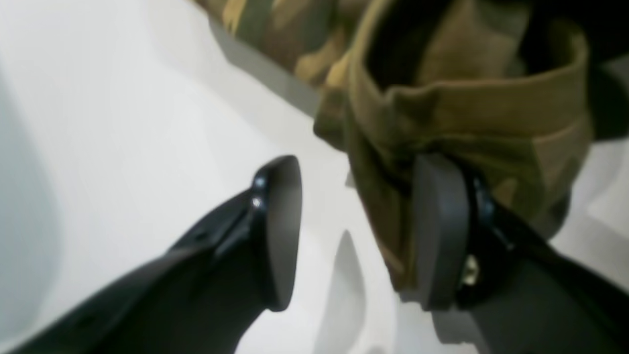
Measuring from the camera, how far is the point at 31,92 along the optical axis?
267 mm

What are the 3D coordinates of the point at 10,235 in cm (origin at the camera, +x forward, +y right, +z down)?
(24.1, -18.0, 3.6)

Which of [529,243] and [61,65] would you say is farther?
[61,65]

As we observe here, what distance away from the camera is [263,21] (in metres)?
0.16

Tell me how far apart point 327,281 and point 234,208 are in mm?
78

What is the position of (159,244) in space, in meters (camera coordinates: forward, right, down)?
(0.195, -0.077, 0.035)

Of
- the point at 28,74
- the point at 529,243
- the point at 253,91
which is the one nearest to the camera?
the point at 529,243

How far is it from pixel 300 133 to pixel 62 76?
17.9cm

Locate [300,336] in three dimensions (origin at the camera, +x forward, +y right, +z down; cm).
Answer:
(15.4, -0.6, 6.9)

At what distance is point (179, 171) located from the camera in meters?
0.20

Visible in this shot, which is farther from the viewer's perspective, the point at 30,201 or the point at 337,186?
the point at 30,201

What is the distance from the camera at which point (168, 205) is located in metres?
0.20

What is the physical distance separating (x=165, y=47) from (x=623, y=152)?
0.786 ft

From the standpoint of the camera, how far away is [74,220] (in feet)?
0.73

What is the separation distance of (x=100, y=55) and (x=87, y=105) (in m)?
0.03

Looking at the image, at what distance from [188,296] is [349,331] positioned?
3.70 inches

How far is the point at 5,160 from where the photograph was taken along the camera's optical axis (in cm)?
26.0

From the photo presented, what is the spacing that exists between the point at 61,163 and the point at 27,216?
0.123ft

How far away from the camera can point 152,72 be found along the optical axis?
23.0 centimetres

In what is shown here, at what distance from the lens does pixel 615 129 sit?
0.13m

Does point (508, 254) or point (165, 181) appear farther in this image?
point (165, 181)

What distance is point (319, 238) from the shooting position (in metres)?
0.16

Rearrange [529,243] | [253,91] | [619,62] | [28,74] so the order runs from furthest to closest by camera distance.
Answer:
[28,74] > [253,91] > [619,62] > [529,243]
